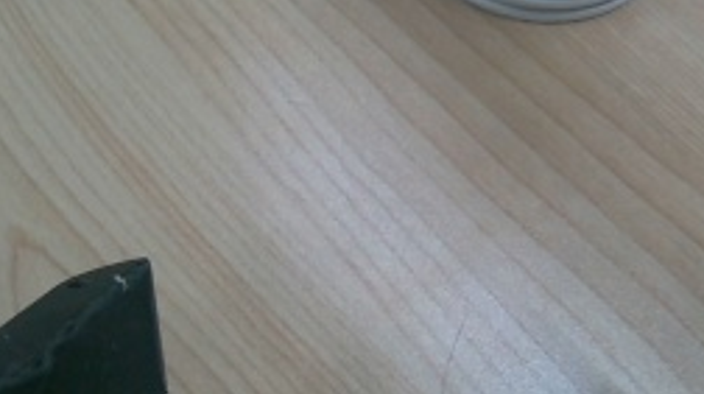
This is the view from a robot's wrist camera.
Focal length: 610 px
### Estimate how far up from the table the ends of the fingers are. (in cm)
2.1 centimetres

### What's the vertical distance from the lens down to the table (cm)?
12.4 centimetres

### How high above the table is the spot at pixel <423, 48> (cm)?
0.0 centimetres

